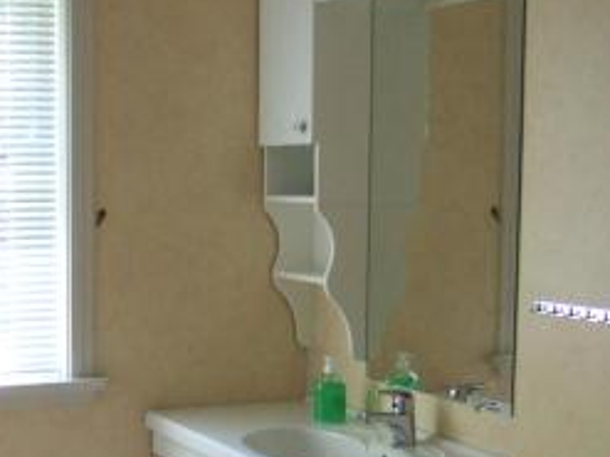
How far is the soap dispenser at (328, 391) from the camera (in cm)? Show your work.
Opposite edges: (328, 357), (328, 425)
Real size ≈ 17.8 cm
Size in the image = 425 - 357 = 68 px
Focal length ≈ 1350 px
Depth = focal length · real size / size in the image = 1350 · 17.8 / 68 = 353.4 cm
